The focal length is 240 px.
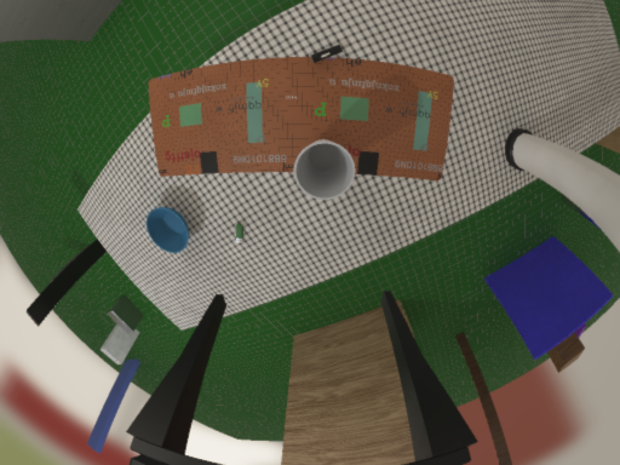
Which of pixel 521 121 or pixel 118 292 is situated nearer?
pixel 521 121

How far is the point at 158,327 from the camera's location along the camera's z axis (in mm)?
1804

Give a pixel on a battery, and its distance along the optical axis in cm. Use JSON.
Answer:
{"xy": [326, 53], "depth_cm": 30.9}

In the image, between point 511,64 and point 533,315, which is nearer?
point 511,64

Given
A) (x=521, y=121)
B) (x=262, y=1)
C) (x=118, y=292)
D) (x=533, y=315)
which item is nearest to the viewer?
(x=521, y=121)

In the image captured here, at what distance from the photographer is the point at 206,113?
371 millimetres

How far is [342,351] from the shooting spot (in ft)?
4.488

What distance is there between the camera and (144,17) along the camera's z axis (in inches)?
26.59

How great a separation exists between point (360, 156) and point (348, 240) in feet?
0.559

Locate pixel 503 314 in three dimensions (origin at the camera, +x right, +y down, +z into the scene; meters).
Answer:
(1.696, 0.718, 1.588)

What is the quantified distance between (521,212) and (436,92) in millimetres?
1364

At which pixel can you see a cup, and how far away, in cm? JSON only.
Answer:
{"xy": [323, 170], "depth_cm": 41.6}

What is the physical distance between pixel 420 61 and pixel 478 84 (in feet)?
0.412

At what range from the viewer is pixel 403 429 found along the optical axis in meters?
0.798

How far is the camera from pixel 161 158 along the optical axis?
1.351ft

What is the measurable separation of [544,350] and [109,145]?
2.676 meters

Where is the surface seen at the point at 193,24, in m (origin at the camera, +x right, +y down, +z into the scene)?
(-0.535, -0.950, 0.737)

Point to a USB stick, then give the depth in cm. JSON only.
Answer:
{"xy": [239, 233], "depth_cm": 48.0}

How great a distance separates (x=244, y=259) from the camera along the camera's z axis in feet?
1.721

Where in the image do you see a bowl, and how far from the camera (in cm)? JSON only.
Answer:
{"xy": [167, 229], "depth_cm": 48.9}

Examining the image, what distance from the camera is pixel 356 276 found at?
1388mm
